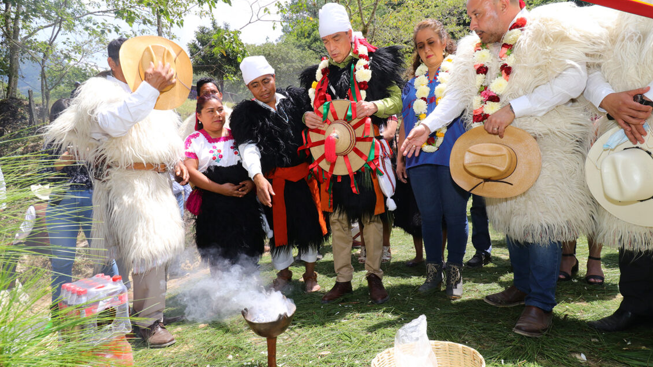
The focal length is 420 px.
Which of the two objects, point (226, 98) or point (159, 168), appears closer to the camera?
point (159, 168)

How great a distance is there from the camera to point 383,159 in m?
3.55

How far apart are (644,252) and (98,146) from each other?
3.55 meters

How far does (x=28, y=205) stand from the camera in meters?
1.36

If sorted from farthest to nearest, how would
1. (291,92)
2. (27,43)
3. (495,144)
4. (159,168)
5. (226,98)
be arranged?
1. (226,98)
2. (27,43)
3. (291,92)
4. (159,168)
5. (495,144)

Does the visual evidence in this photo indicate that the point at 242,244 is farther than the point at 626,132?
Yes

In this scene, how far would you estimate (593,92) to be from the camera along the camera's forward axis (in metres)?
2.37

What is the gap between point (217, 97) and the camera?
3778mm

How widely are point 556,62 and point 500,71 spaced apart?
34 cm

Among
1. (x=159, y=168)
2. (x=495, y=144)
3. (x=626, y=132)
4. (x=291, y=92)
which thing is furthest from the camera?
(x=291, y=92)

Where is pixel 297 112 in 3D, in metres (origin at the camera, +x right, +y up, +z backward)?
(-0.26, 0.64, -3.75)

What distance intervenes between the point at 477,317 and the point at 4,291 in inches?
108

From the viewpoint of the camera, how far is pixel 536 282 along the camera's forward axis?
105 inches

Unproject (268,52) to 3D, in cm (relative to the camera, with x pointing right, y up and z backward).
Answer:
(-470, 1059, -3380)

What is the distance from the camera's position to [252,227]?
371 centimetres

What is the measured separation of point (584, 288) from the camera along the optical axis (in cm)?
339

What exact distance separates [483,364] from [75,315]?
1.69 meters

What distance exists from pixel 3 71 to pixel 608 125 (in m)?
8.85

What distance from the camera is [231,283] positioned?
3487 mm

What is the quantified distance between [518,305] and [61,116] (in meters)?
3.62

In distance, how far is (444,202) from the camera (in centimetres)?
347

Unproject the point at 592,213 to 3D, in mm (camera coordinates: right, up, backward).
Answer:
(1586, -181, -2496)

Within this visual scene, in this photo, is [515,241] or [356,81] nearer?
[515,241]
